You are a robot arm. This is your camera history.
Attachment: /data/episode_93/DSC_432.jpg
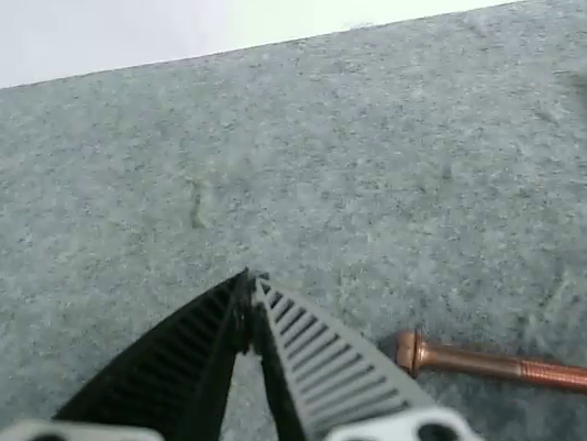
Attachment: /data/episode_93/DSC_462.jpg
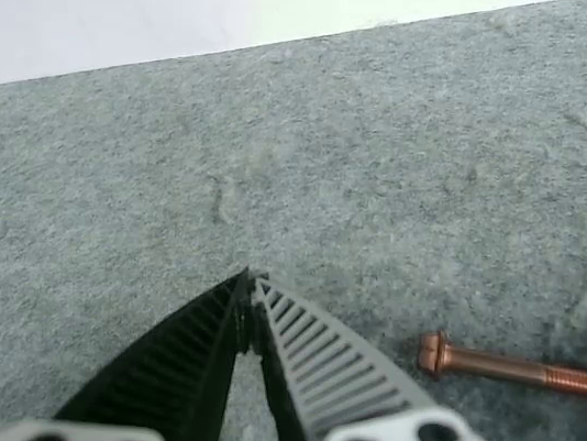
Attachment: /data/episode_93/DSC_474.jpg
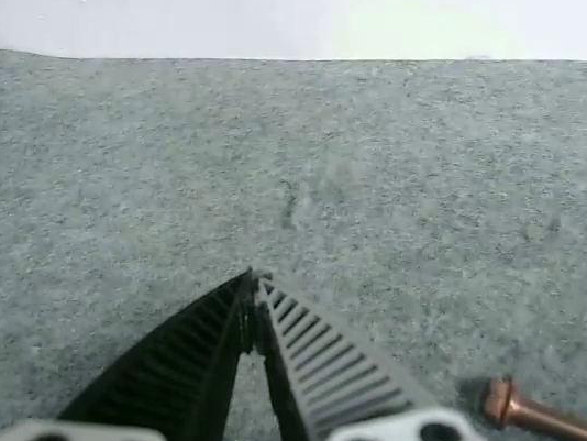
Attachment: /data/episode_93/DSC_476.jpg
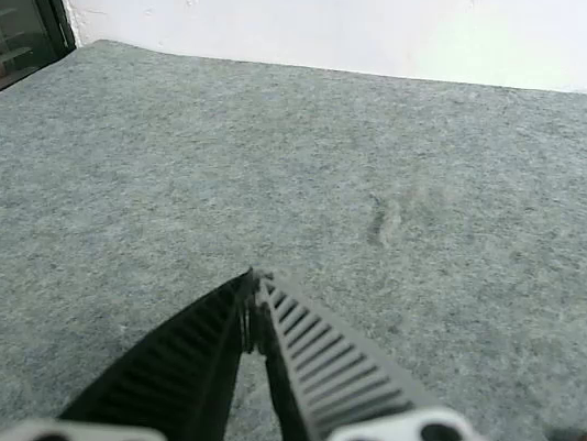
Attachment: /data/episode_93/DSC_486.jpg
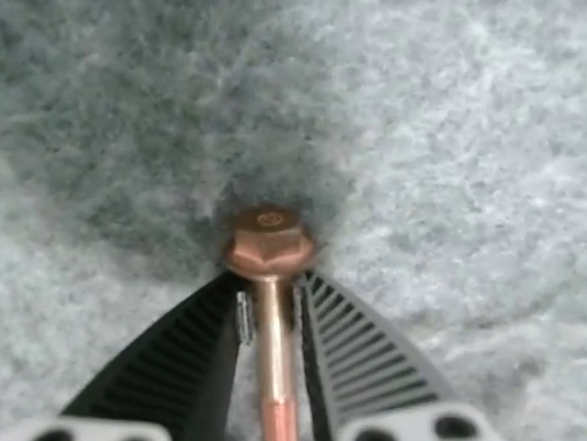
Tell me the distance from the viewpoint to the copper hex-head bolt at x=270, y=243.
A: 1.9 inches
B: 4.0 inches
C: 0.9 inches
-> B
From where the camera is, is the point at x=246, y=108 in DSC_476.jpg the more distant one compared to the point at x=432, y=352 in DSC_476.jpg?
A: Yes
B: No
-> A
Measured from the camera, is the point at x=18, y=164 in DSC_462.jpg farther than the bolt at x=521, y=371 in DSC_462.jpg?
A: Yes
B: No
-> A
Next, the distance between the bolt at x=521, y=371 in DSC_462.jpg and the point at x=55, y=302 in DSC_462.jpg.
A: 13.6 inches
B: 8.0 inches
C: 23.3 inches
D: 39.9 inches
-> B
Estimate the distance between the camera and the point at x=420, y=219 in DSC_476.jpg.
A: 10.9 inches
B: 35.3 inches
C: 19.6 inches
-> A
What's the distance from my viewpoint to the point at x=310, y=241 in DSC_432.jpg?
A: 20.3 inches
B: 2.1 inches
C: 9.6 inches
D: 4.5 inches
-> C
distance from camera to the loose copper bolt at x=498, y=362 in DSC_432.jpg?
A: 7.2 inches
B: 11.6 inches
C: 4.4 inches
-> A
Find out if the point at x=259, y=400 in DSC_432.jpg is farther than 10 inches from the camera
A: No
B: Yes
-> A
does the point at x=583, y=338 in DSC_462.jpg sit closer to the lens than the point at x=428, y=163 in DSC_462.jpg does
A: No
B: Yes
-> B
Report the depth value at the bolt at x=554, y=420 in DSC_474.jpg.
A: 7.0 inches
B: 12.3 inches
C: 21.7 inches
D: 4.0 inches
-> A
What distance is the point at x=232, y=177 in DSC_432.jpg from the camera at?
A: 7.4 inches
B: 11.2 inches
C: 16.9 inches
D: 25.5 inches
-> B
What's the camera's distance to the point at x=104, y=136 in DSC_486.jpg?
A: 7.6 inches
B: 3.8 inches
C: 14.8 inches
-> B
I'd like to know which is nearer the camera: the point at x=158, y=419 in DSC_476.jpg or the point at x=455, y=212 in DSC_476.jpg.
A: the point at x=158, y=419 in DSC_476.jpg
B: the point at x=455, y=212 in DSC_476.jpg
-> A
